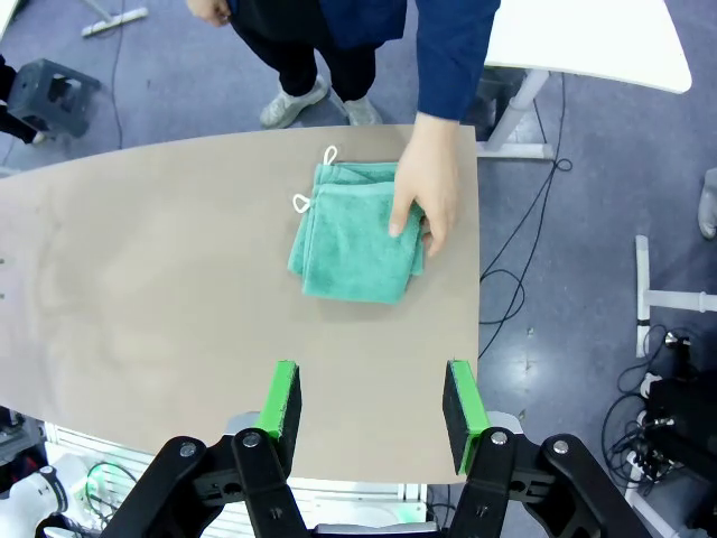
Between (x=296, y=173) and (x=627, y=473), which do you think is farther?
(x=627, y=473)

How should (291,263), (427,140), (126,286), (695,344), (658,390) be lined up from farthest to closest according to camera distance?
(695,344) > (658,390) > (126,286) > (291,263) > (427,140)

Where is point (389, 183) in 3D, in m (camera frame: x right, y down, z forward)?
(0.042, -0.139, 0.588)

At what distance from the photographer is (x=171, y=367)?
26.51 inches

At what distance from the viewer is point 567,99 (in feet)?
4.77

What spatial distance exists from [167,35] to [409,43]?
122.6 centimetres

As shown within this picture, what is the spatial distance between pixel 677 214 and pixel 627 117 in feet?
1.59

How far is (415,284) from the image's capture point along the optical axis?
2.074 ft

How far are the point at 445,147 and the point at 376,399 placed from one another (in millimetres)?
399

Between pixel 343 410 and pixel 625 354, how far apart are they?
138.2 cm

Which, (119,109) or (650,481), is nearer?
(650,481)

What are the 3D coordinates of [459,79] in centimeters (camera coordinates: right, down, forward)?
(12.3, -24.5, 45.0)

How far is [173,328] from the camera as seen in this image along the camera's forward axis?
26.52 inches

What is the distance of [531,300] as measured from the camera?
57.91 inches

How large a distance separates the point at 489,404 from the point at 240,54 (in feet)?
6.05

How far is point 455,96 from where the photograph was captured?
0.46m

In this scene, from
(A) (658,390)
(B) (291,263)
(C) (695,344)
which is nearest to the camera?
(B) (291,263)

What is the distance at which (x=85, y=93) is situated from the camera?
166.1 cm

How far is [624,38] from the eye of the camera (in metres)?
0.60

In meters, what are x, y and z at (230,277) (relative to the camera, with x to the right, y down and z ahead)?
(-0.220, 0.000, 0.663)

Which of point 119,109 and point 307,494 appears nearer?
point 307,494

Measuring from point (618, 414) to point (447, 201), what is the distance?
59.60 inches

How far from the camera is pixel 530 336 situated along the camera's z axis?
4.823ft
